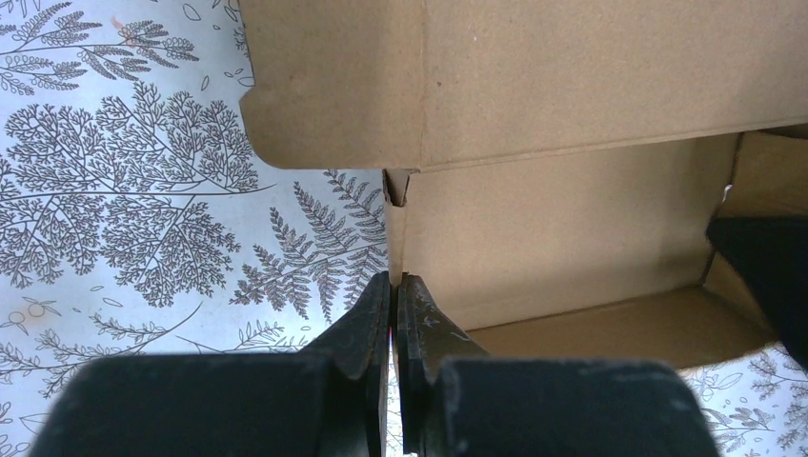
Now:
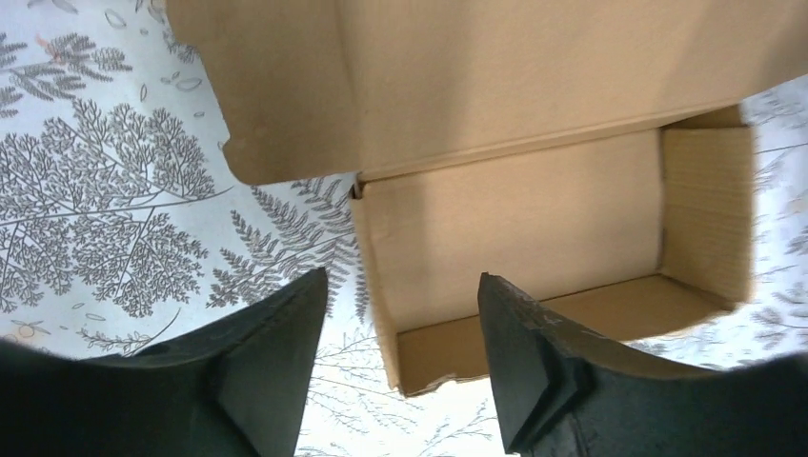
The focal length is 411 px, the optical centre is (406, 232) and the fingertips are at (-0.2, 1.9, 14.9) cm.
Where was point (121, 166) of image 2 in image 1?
[169, 150]
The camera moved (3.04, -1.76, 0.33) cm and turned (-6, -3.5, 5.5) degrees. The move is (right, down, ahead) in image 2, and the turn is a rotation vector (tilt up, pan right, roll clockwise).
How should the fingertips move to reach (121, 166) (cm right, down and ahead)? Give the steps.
Same point in image 1: (169, 150)
Lens distortion: small
With the camera's turn undone = (169, 150) rotated by (6, 3.5, -5.5) degrees = (188, 130)
Parallax in x = 188 - 121 = 67 px
Pixels from centre = 188 - 406 = -218 px
Depth = (focal length * move right - pixels from centre * move ahead) / parallax = (411 * 3.04 - (-218) * 0.33) / 67 = (1249.44 - (-71.94)) / 67 = 1321.38 / 67 = 19.7 cm
Right of the camera = (x - centre x) * depth / focal length = (121 - 406) * 19.7 / 411 = -13.7 cm
Down from the camera = (y - centre y) * depth / focal length = (166 - 232) * 19.7 / 411 = -3.2 cm
Offset = (right, down, depth) - fingertips = (-13.7, -3.2, 19.7) - (-0.2, 1.9, 14.9) = (-13.5, -5.1, 4.8) cm
Between the fingers? no
